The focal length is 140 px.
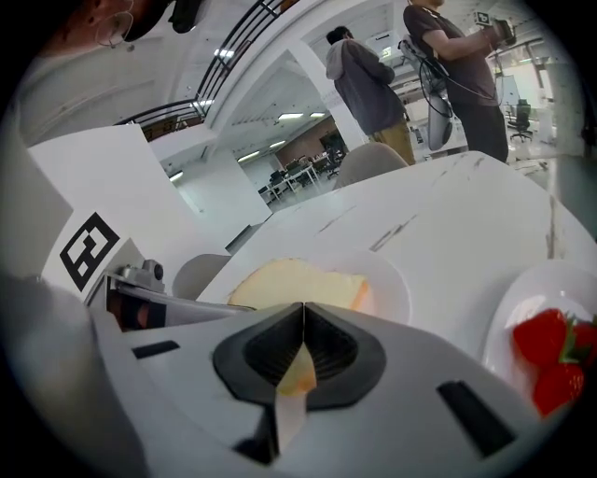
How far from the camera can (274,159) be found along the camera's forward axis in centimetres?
493.9

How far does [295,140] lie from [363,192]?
5.543 meters

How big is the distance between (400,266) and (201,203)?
402.4 centimetres

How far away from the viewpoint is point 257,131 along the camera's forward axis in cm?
354.2

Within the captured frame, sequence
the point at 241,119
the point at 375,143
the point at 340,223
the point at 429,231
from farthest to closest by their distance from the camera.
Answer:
the point at 241,119 > the point at 375,143 > the point at 340,223 > the point at 429,231

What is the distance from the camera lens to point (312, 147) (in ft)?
15.310

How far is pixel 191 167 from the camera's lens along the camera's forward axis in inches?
112.33

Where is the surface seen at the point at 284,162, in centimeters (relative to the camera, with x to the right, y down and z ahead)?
(-73.8, -278.4, 502.3)

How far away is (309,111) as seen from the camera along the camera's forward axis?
3833mm

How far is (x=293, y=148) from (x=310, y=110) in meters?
1.492

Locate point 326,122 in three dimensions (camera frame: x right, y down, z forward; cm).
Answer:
(82.6, -393.9, 411.4)

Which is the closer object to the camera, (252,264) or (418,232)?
(418,232)

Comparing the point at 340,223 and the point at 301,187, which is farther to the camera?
the point at 301,187

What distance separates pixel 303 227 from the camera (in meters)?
0.322

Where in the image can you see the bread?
(294, 278)

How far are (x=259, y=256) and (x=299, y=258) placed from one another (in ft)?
0.431

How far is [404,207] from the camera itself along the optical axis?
18.7cm

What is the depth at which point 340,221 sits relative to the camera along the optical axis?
0.844 feet
